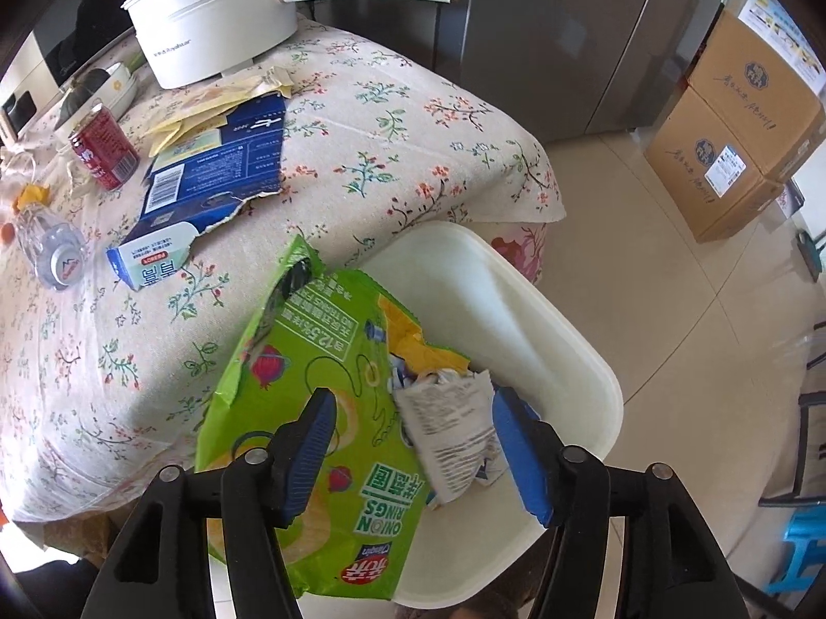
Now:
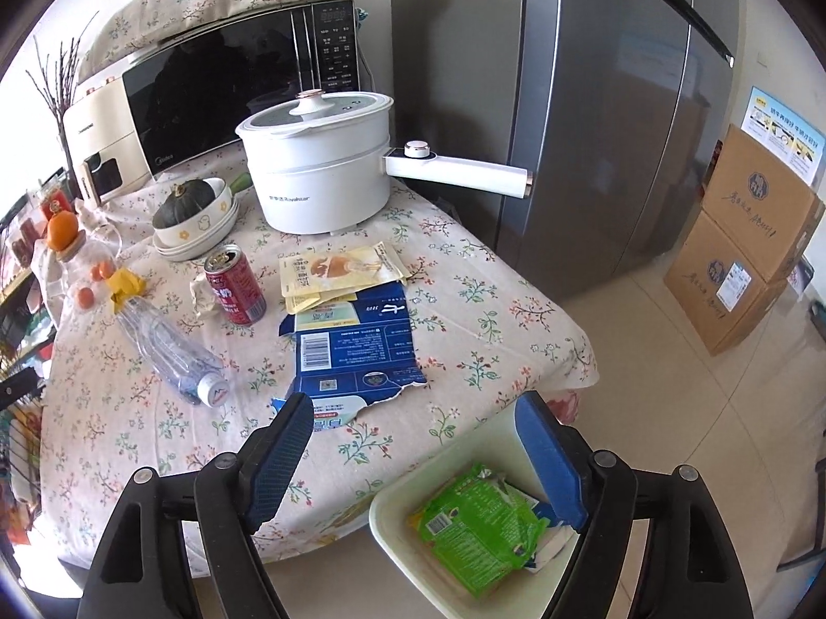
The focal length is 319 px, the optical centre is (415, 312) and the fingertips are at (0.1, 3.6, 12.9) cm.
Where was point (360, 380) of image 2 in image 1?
[199, 205]
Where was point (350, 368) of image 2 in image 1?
[196, 195]
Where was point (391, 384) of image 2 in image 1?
[233, 200]
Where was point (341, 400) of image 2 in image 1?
[168, 232]
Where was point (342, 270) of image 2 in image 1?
[214, 97]
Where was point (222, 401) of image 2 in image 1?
[77, 275]
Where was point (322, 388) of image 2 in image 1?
[154, 223]
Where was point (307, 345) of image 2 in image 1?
[159, 183]
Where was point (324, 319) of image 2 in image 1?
[184, 151]
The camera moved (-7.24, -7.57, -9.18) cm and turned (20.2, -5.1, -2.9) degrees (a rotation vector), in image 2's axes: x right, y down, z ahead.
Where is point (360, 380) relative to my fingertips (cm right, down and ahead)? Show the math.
Same point in image 1: (199, 205)
Lens distortion: too large to triangulate
Depth by eye ≈ 28.2 cm
Right of the camera ≈ -4.9 cm
Down from the camera ≈ 6.2 cm
Offset = (right, down, depth) - fingertips = (-4.9, 6.2, 28.2) - (0.1, 3.6, 12.9) = (-5.0, 2.6, 15.3) cm
Would the fingertips close on that exact spot? no
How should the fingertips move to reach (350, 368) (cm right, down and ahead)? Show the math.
Same point in image 1: (196, 195)
Lens distortion: too large to triangulate
Depth by eye ≈ 29.7 cm
Right of the camera ≈ -6.2 cm
Down from the camera ≈ 5.3 cm
Offset = (right, down, depth) - fingertips = (-6.2, 5.3, 29.7) - (0.1, 3.6, 12.9) = (-6.3, 1.7, 16.8) cm
Would the fingertips close on that exact spot? no
